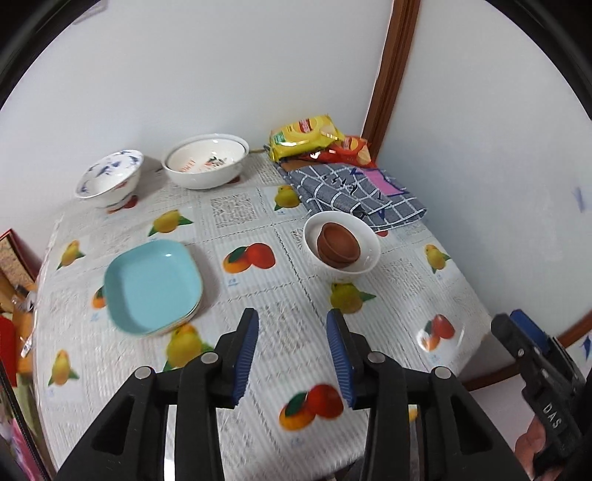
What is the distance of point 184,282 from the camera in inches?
12.03

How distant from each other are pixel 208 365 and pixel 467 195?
64.7 centimetres

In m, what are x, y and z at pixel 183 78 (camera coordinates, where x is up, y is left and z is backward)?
(0.407, 0.248, -0.354)

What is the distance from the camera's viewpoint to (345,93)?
0.541 m

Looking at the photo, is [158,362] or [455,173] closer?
[158,362]

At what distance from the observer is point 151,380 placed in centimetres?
6.2

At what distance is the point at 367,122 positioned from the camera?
64.1cm

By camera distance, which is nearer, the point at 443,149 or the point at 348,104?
the point at 443,149

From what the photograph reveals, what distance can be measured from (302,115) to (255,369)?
0.630 m

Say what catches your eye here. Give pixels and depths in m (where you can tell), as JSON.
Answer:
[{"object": "blue-patterned bowl", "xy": [110, 178], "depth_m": 0.404}, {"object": "folded grey checked cloth", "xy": [352, 193]}, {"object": "large white bowl", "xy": [205, 160], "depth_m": 0.501}]

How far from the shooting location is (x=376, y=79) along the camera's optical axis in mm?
520

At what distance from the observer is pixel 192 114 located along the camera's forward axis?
435 millimetres

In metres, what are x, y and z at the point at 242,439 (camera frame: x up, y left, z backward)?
(-0.216, 0.059, -0.202)

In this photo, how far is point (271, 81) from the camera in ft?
1.470

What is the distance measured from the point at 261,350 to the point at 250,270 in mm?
126

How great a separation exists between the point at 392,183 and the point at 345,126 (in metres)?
0.297

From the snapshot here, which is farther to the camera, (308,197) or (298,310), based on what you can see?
(308,197)

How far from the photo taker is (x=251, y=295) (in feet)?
1.061
